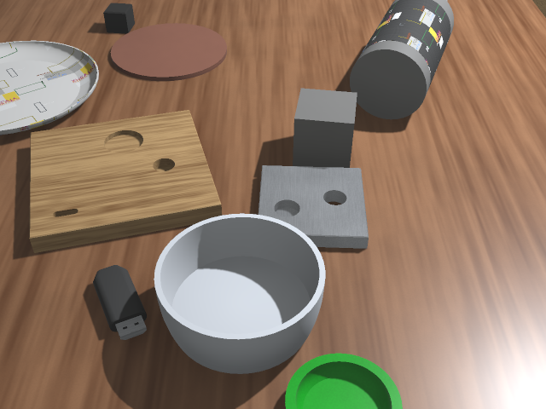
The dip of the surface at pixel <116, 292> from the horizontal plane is 0 degrees.
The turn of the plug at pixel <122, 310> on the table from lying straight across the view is 64 degrees.
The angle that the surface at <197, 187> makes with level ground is 0 degrees.
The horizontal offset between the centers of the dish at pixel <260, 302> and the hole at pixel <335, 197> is 0.104 meters.
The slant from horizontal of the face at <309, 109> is 0 degrees.
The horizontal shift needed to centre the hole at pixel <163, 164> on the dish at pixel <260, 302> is 0.130 meters.
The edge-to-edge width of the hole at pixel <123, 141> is 0.028 meters.
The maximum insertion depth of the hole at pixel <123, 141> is 0.004 meters.
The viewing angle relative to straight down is 49 degrees.
